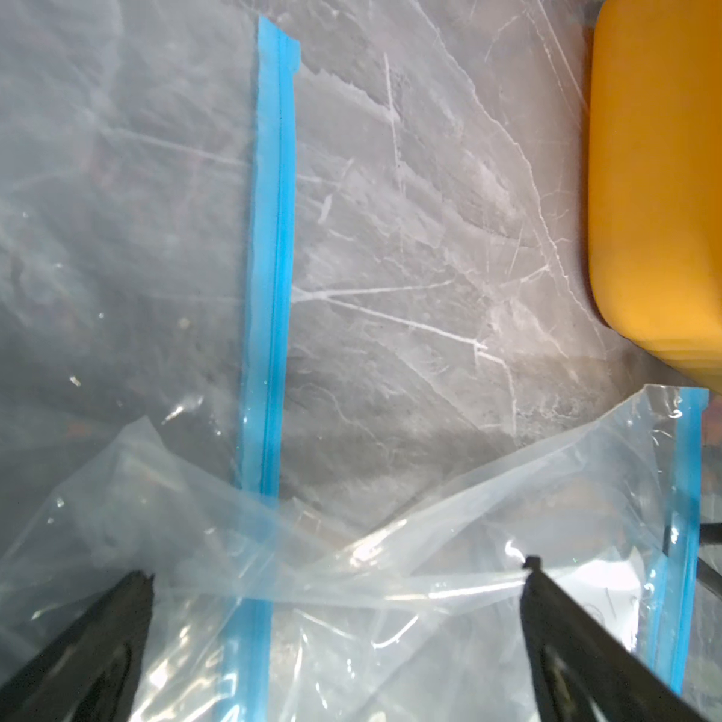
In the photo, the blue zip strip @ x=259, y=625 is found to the left of the gripper.
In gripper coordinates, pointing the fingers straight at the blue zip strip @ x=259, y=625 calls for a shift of 0.024 m to the left and 0.025 m down.
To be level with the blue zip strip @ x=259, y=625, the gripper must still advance 0.008 m.
